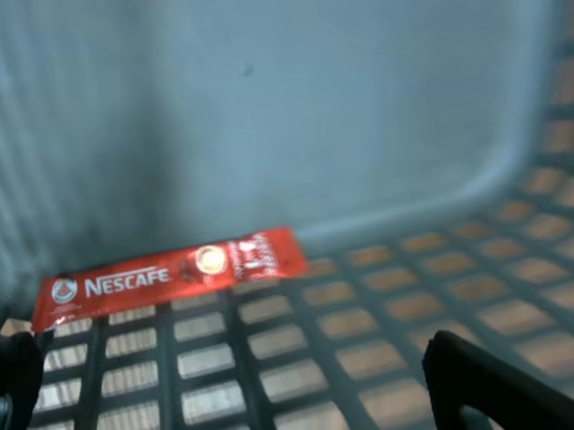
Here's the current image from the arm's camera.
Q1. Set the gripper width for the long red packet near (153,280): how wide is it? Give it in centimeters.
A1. 2.8 cm

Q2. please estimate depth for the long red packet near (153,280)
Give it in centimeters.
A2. 21.9 cm

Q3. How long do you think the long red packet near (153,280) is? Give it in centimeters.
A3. 15.3 cm

